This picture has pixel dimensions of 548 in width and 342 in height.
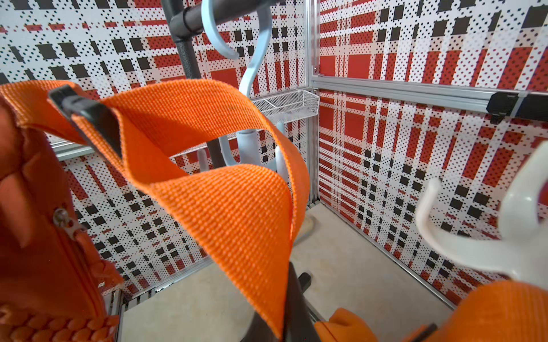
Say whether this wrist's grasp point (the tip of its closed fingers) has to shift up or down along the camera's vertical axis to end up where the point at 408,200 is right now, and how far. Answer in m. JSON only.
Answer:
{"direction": "down", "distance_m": 0.029}

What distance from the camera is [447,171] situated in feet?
1.340

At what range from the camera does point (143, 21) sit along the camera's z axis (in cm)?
39.0

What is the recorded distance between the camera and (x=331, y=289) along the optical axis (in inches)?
20.40

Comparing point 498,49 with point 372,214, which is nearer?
point 498,49

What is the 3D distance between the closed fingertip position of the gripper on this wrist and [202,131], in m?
0.081

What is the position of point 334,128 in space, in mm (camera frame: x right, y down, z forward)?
(197, -126, 644)

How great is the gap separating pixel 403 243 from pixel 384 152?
0.269m

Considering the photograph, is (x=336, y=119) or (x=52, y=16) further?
(x=336, y=119)

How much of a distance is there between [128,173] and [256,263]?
50 millimetres

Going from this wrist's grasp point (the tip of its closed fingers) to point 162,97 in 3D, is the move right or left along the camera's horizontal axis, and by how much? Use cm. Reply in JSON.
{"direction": "left", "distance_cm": 5.2}

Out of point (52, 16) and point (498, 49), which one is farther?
point (52, 16)

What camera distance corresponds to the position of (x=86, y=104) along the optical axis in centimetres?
6.9

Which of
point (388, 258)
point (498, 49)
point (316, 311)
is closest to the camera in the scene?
point (498, 49)

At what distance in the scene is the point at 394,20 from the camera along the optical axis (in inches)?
15.44

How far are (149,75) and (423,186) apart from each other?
68.1 cm

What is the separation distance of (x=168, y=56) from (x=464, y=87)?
23.05 inches

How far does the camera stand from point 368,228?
674mm

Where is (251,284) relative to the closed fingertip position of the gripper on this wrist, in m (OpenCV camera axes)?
(-0.008, -0.017, -0.036)

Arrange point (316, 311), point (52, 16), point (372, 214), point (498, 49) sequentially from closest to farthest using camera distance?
1. point (498, 49)
2. point (52, 16)
3. point (316, 311)
4. point (372, 214)

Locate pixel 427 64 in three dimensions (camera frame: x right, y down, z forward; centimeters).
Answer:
(29.3, -18.7, 37.0)

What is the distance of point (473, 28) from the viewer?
30.4 cm

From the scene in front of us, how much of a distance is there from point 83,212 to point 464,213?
86.5cm

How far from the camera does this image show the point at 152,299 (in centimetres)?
54.6

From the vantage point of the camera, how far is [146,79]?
1.401 feet

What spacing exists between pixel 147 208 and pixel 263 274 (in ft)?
1.935

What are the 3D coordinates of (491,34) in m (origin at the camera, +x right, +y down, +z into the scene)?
(0.328, -0.190, 0.290)
